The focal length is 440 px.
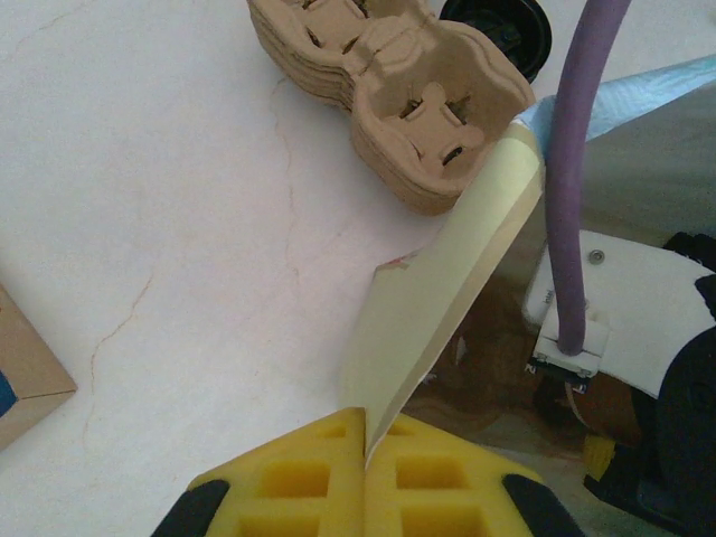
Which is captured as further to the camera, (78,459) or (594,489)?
(78,459)

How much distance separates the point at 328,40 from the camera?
0.317m

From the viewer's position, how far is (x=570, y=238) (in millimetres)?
94

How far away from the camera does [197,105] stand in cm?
35.5

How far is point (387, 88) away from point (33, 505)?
1.207 ft

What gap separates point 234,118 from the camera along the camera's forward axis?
0.355 metres

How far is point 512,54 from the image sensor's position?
0.353m

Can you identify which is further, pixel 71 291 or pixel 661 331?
pixel 71 291

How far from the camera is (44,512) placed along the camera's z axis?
29.6cm

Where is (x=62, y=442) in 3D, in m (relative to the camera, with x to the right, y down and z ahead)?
(-0.207, 0.122, 0.304)

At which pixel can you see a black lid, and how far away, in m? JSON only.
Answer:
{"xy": [498, 22], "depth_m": 0.355}

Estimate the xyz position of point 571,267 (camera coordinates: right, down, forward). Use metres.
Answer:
(0.050, 0.000, 0.103)

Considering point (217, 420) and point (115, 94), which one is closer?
point (217, 420)

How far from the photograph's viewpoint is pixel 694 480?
9.2 cm

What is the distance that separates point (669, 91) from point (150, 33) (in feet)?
1.305

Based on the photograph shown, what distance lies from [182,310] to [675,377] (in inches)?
12.01

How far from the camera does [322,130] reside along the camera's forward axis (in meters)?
0.358

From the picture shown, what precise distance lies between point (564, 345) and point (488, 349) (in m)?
0.166
